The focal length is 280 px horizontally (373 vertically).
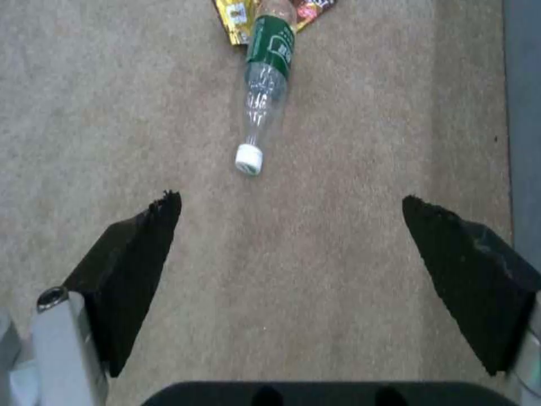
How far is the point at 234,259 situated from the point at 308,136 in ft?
0.53

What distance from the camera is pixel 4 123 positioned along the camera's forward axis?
34.2cm

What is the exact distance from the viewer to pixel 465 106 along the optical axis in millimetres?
417

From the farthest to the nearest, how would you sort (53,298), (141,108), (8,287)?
(141,108)
(8,287)
(53,298)

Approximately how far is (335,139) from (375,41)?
0.16 m

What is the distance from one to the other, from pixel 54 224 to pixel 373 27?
1.616ft

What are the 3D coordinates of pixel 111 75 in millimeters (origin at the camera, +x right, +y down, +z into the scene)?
(-219, -133, 374)

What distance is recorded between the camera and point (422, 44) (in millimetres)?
440

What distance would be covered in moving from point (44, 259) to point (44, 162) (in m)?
0.09

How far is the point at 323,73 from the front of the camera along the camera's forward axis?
409 millimetres

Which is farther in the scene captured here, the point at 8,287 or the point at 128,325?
the point at 8,287

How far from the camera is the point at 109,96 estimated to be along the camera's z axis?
1.199 feet

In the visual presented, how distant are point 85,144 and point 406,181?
0.42 metres

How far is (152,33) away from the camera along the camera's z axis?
39.8cm

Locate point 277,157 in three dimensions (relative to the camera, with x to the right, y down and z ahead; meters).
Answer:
(0.008, -0.046, 0.366)

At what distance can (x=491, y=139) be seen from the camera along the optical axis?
405 mm

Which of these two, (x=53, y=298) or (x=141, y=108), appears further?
(x=141, y=108)

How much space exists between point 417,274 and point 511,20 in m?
0.39

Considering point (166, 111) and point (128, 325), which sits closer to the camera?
point (128, 325)

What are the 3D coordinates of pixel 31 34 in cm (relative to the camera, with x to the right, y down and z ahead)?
(-33.3, -17.7, 37.9)

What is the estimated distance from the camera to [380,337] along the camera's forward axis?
31.8 cm

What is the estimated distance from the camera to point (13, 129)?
340mm

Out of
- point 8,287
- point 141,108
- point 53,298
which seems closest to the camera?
point 53,298
